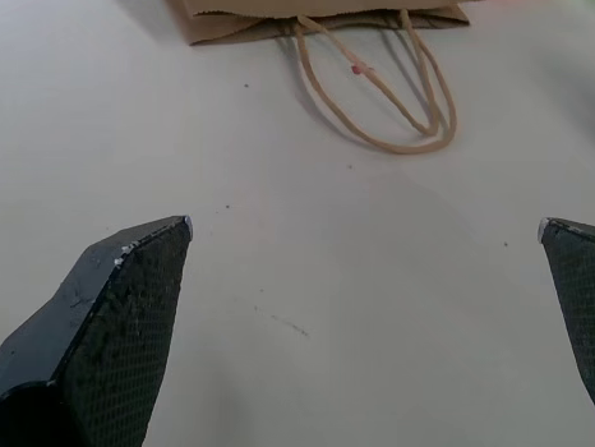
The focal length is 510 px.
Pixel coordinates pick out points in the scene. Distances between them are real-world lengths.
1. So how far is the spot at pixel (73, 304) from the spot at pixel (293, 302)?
116 mm.
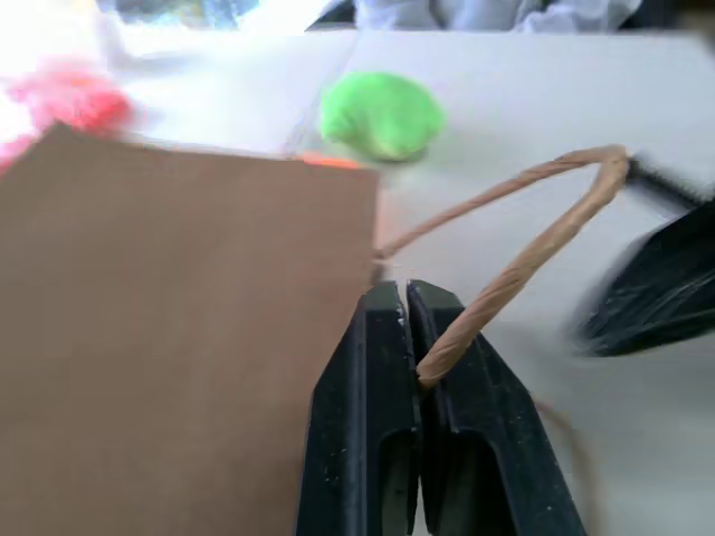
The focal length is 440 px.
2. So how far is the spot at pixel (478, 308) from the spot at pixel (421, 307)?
10 mm.
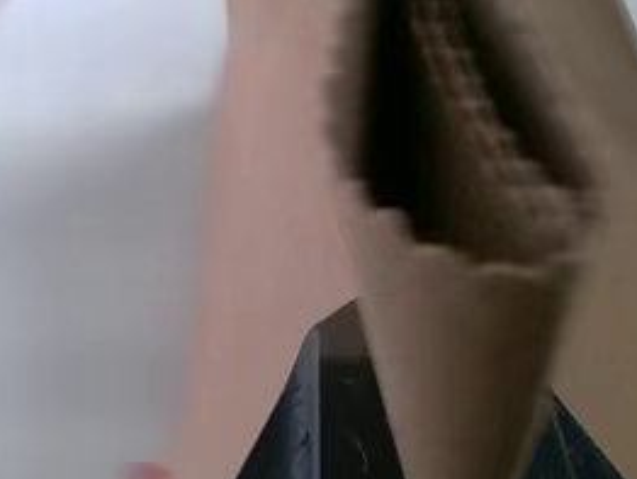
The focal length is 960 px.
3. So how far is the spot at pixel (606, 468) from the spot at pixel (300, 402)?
23 mm.
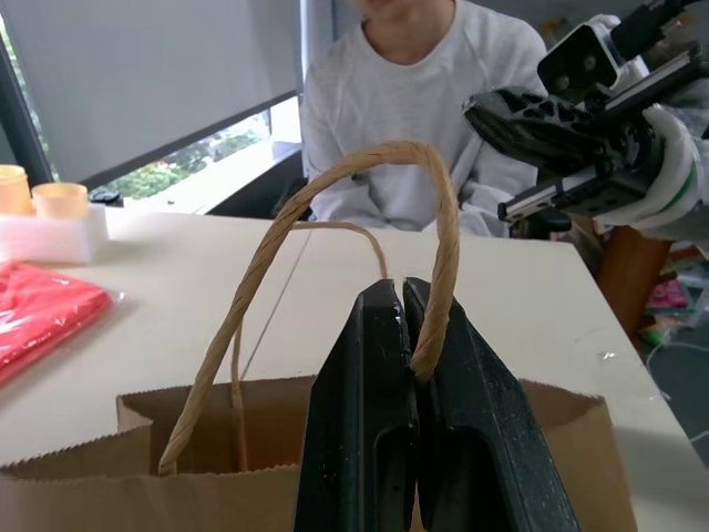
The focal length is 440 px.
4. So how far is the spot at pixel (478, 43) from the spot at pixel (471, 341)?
780 mm.
